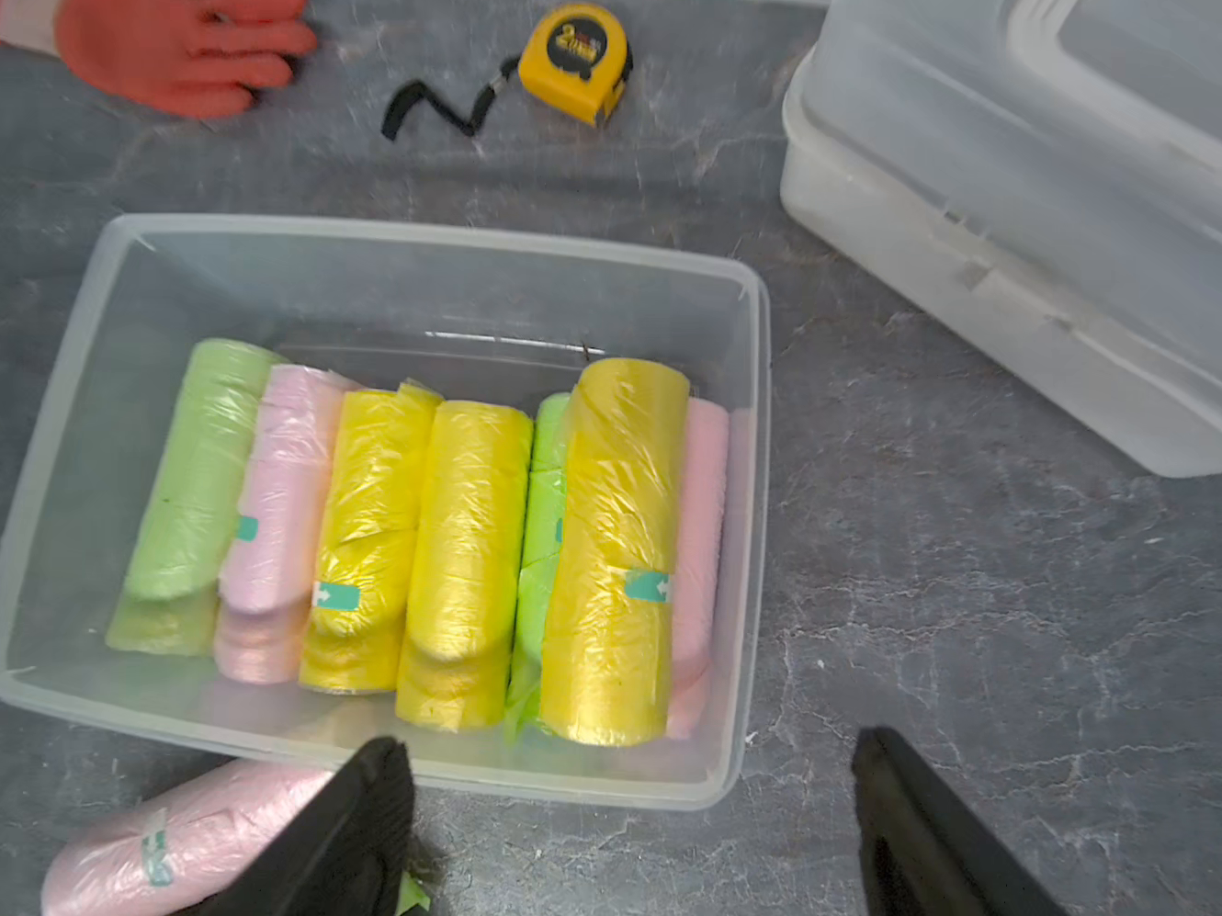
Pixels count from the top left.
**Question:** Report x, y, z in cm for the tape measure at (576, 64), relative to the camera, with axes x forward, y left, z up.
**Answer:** (36.1, 2.9, 20.3)

